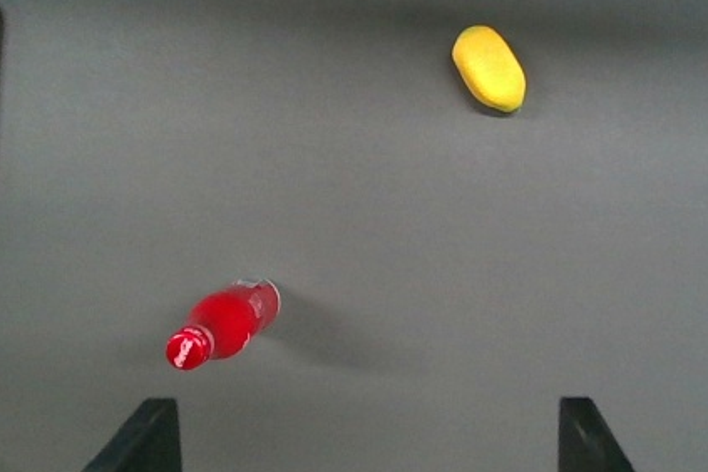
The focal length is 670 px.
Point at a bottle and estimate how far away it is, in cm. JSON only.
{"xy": [233, 313], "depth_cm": 53.8}
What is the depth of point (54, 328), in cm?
65.3
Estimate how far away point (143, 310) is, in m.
0.646
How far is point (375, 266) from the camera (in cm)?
63.9
